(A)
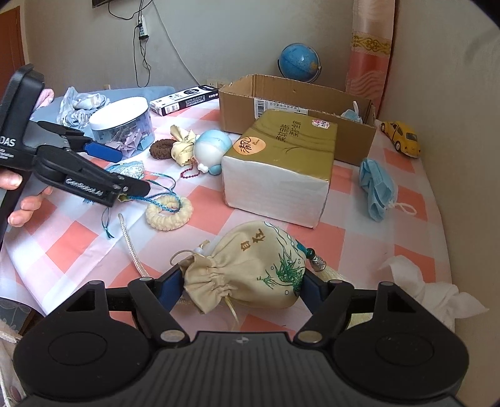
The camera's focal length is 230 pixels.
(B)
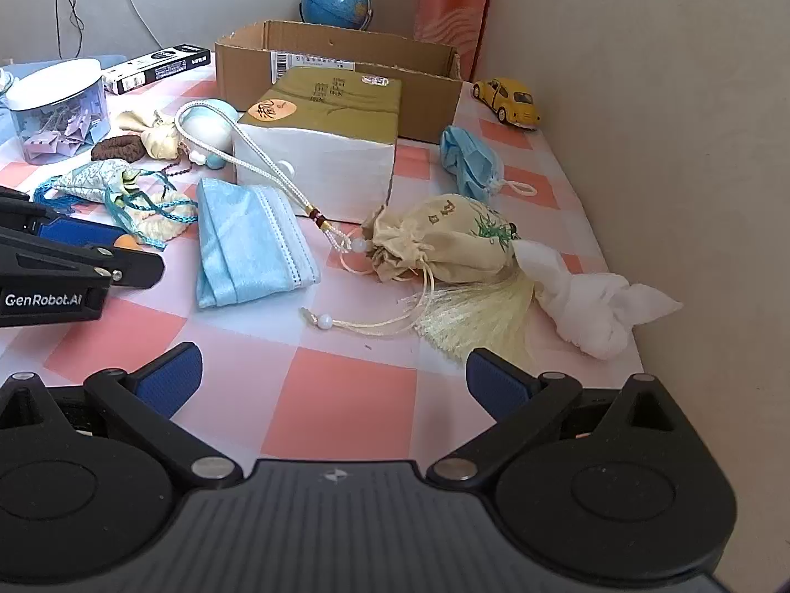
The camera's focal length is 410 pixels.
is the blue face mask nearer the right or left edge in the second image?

left

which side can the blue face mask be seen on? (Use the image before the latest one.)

right

